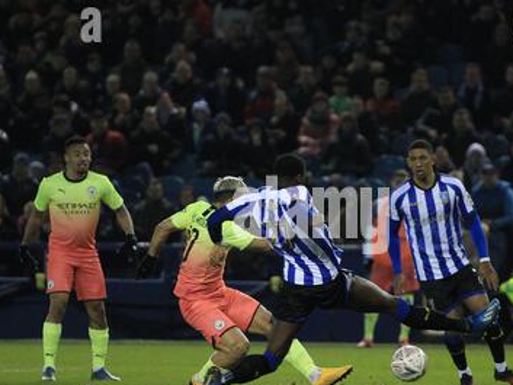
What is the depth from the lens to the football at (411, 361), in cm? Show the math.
Edges: (408, 344), (408, 382)
Real span parallel to the image plane ≈ 30.0 cm
Span in pixels = 382 - 344 = 38 px
Focal length ≈ 1590 px
Depth = focal length × real span / span in pixels = 1590 × 30.0 / 38 = 1255.3 cm
